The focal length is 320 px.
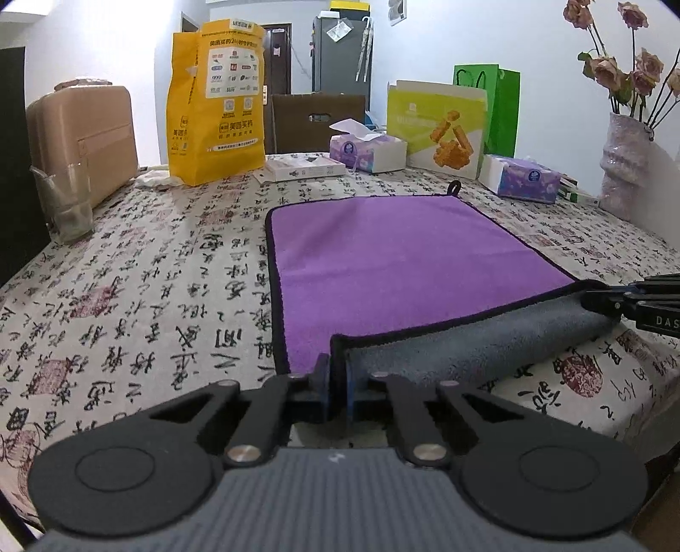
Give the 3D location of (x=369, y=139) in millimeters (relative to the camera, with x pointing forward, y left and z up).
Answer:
(550, -59, 268)

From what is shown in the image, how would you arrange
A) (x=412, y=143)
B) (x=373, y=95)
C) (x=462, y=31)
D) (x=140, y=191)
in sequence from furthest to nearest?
1. (x=373, y=95)
2. (x=462, y=31)
3. (x=412, y=143)
4. (x=140, y=191)

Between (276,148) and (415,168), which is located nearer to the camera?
(415,168)

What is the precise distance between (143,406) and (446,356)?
0.174 m

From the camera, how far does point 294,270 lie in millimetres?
266

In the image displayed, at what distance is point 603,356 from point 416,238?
220 millimetres

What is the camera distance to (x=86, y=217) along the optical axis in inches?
13.55

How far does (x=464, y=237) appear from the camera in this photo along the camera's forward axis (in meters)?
0.335

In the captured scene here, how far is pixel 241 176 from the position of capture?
0.566m

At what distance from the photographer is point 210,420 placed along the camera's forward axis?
0.225ft

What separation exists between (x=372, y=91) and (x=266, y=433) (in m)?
3.365

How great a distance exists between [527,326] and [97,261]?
421 mm

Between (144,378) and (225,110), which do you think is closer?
(144,378)

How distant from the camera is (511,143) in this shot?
619 millimetres

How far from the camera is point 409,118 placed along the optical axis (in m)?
0.601

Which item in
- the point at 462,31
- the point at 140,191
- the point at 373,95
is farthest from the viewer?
the point at 373,95

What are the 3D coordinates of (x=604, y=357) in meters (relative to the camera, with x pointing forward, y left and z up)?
(0.178, -0.209, -0.058)

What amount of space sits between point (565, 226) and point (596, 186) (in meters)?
0.493

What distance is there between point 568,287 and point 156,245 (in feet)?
1.377

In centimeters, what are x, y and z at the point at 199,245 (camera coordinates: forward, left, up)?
(31.4, 14.7, 4.0)

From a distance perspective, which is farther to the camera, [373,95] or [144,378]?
[373,95]

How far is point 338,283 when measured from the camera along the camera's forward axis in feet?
0.825

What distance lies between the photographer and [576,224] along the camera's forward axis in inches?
16.83
